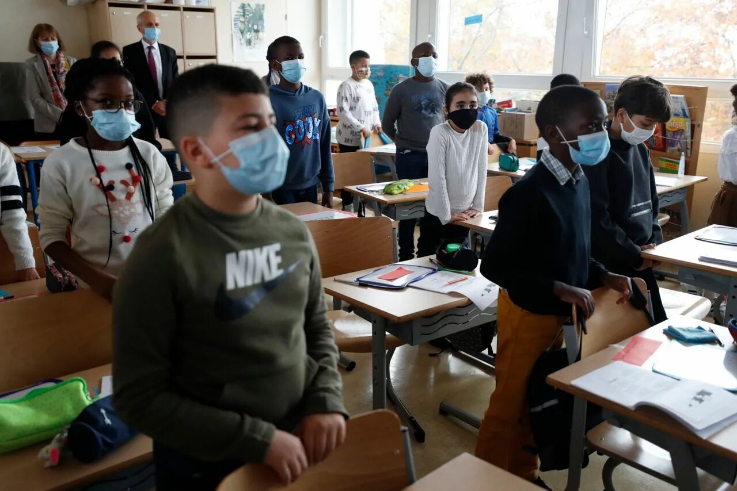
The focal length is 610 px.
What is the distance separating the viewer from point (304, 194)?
3688 millimetres

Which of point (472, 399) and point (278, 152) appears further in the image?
point (472, 399)

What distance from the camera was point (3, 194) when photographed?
2236 millimetres

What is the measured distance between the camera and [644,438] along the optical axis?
1.46m

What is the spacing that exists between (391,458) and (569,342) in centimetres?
78

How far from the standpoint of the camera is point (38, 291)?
233cm

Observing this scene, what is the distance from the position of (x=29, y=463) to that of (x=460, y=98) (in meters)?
2.51

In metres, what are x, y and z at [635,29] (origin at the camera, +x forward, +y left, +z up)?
(5.50, -2.39, 1.94)

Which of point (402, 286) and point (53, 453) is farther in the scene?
point (402, 286)

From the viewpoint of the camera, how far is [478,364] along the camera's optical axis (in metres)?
3.20

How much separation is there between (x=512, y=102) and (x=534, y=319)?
4.87m

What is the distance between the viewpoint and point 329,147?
3717 mm

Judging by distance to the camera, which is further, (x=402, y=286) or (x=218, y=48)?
(x=218, y=48)

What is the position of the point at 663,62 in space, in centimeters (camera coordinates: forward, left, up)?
(534, -256, 159)

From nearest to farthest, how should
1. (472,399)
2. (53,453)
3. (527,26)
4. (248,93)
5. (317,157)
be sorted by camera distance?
(248,93) → (53,453) → (472,399) → (317,157) → (527,26)

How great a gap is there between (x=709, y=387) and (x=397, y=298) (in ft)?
3.40

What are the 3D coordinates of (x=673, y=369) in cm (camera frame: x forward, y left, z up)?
(162, -80, -33)

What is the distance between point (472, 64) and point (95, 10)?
440 cm

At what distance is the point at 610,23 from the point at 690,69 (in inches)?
35.2

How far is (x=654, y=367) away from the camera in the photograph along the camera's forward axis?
163 centimetres

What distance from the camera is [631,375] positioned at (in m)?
1.59

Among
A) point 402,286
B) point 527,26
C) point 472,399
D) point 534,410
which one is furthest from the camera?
point 527,26

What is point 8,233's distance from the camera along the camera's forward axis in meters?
2.24
